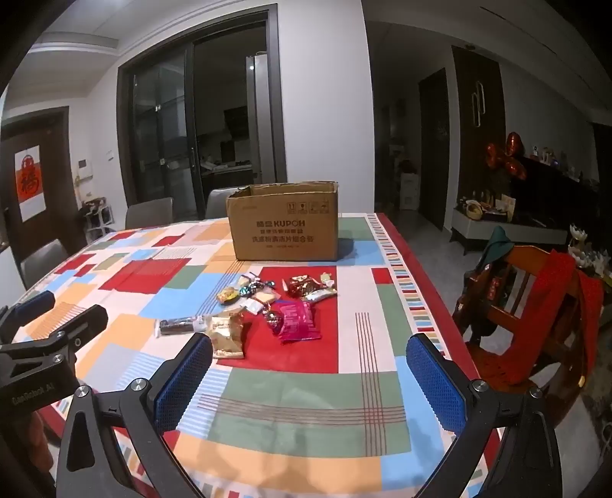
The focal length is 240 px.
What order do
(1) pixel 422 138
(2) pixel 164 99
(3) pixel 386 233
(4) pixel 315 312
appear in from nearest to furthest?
(4) pixel 315 312, (3) pixel 386 233, (2) pixel 164 99, (1) pixel 422 138

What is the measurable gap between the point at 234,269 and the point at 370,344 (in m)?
0.338

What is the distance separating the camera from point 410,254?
0.516 m

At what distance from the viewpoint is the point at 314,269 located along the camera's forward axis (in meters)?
0.485

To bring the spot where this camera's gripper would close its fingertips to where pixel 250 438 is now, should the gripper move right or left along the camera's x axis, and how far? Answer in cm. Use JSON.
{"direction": "left", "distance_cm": 6.0}

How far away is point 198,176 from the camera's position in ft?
5.411

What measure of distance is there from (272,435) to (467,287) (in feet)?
1.918

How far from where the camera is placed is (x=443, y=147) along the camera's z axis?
2.302m

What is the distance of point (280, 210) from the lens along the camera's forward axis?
1.521 ft

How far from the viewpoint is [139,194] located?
1756 mm

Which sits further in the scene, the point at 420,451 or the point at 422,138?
the point at 422,138

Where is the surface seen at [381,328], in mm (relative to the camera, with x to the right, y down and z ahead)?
(104, 93, 321)

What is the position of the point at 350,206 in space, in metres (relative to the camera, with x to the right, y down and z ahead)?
(0.289, -0.401, 1.594)

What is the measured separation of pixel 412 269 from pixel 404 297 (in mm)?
98

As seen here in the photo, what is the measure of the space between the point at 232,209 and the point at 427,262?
1949mm

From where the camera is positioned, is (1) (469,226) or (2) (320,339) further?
(1) (469,226)

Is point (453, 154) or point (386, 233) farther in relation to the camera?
point (453, 154)

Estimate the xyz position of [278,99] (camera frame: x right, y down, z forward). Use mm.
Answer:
(-206, -1083, 1278)

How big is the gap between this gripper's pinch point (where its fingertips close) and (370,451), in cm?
15.7

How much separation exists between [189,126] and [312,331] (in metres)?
1.881

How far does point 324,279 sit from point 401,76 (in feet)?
12.907

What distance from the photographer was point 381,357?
0.897 ft

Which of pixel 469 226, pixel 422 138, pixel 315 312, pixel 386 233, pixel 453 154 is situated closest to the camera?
pixel 315 312

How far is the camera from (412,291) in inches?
15.40

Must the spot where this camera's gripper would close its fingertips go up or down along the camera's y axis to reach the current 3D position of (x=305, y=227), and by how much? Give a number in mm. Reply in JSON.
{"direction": "up", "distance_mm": 111}

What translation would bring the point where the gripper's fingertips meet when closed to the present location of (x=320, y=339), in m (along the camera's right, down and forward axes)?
(0.014, 0.067, 0.181)

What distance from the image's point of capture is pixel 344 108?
50.24 inches
